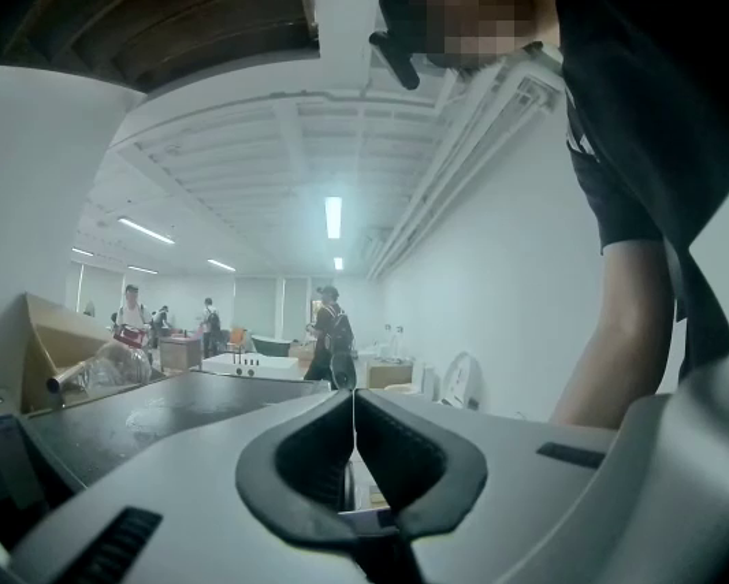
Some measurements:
Tell me the distance from the viewpoint to the point at (458, 383).
=> About 6.5 ft.
State how much farther from the camera the point at (371, 183) is than the point at (479, 190).
=> About 1.7 ft.
how far is the point at (326, 144) from the point at (441, 360) in real life
=> About 8.9 ft.
I need the actual distance from the point at (328, 170) to the point at (230, 222), not the on-screen one.
=> About 6.9 ft.
Which object lies further away from the lens, the point at (230, 222) or the point at (441, 360)?
=> The point at (230, 222).
Is it the point at (326, 144) or the point at (328, 170) that's farther from the camera?
=> The point at (328, 170).
